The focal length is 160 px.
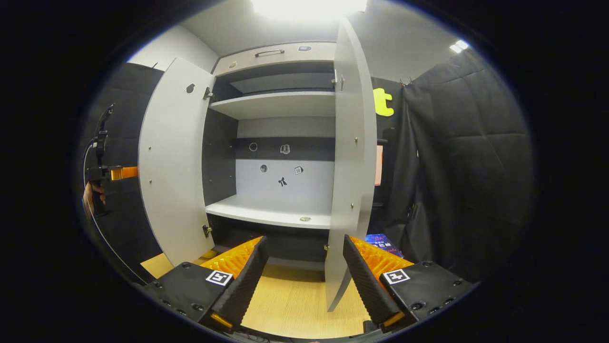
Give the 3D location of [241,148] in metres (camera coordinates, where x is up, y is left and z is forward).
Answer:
(0.146, 0.305, 0.681)

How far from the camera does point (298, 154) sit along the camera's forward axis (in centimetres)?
66.7

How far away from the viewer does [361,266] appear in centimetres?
8.7

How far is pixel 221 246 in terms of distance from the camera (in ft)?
1.63

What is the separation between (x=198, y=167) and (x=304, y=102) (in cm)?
43.7

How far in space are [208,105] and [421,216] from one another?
4.246 feet

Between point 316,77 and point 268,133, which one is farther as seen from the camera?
point 268,133

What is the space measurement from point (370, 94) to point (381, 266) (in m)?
0.19

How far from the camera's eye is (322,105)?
18.02 inches

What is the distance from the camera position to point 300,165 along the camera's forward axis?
67.2 cm

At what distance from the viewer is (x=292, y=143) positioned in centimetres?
66.2

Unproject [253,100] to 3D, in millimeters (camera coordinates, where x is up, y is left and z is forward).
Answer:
(261, 158, 399)

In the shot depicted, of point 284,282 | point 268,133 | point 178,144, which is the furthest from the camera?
point 268,133

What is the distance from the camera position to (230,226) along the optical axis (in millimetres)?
646

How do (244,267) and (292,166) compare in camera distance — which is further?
(292,166)

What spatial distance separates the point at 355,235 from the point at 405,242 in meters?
1.02

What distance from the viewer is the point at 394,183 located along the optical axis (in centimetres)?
90.8

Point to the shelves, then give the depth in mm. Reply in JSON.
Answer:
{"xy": [276, 105], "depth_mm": 470}
